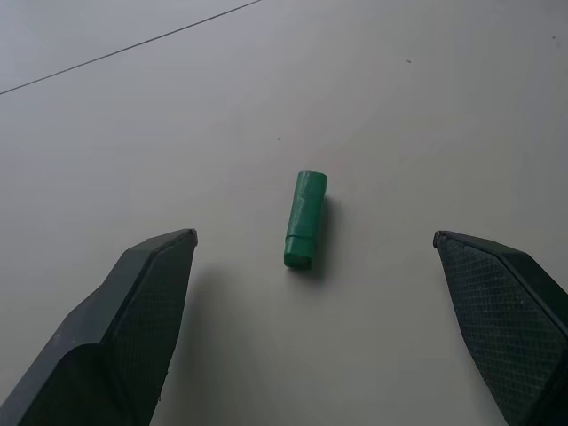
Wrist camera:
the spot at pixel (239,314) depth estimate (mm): 101
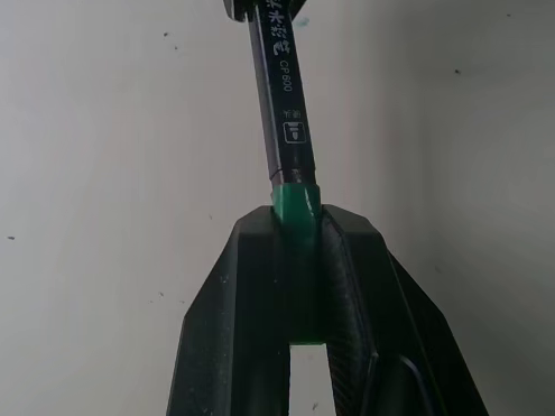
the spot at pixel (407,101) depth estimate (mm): 144
